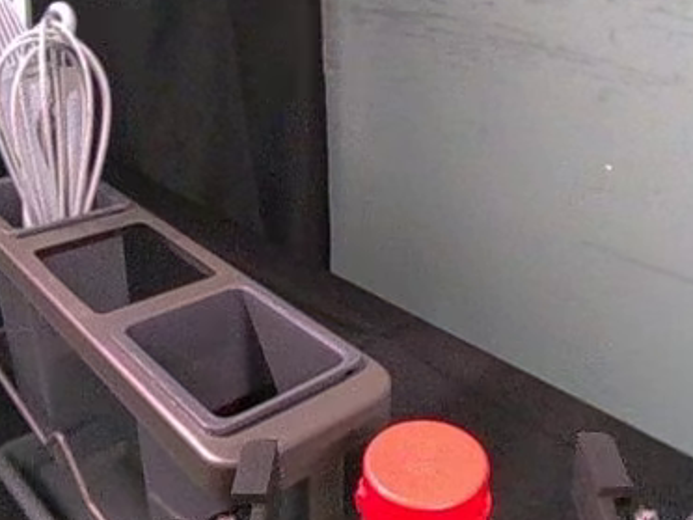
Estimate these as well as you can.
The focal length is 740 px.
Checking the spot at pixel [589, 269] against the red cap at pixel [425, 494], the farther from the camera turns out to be the spot at pixel [589, 269].
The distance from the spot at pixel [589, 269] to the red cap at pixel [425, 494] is 26.3 inches.
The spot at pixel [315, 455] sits 7.9 inches from the camera.
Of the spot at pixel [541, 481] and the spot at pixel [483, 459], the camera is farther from the spot at pixel [541, 481].
